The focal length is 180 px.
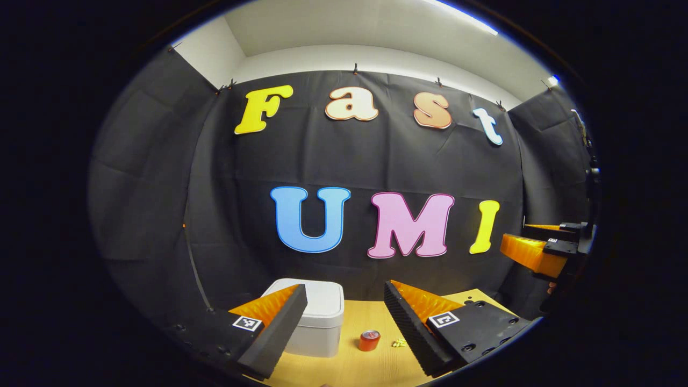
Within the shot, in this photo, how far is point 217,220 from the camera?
2.202ft

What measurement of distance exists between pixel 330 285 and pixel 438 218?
513 mm

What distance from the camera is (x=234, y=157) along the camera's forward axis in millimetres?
680

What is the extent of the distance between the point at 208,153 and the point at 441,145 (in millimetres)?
1123

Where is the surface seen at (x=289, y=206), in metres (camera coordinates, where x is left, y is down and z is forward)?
(0.221, 0.045, 0.669)

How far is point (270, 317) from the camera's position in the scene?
0.075 meters

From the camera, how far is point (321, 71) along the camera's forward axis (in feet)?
2.276

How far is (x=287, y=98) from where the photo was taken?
0.684m

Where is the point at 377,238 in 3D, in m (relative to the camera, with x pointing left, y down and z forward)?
(-0.128, 0.188, 0.656)

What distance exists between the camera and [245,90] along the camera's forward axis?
696 millimetres

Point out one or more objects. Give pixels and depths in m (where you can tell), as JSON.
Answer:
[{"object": "white garbage bin", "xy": [317, 316], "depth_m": 0.282}, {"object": "small yellow crumpled paper", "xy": [399, 342]}, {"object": "wooden desktop", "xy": [349, 371]}, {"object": "red pop can", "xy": [369, 340]}]

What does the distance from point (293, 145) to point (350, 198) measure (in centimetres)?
34.5

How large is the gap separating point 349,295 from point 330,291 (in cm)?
38.2

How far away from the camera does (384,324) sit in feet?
1.708

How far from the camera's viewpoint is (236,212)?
2.282 ft
